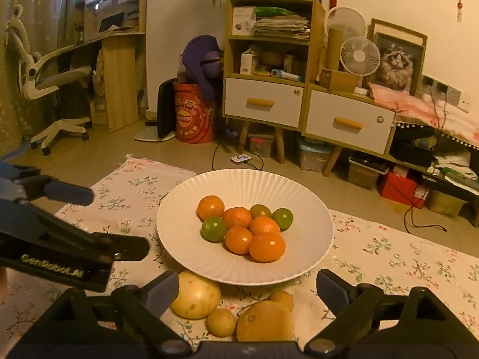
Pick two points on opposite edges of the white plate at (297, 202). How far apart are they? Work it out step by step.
True size ≈ 20.4 cm
Edges: (156, 227), (332, 227)
Apparent size = 332 − 156 = 176 px
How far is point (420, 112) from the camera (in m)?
0.782
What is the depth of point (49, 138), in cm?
129.2
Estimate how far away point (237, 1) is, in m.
0.811
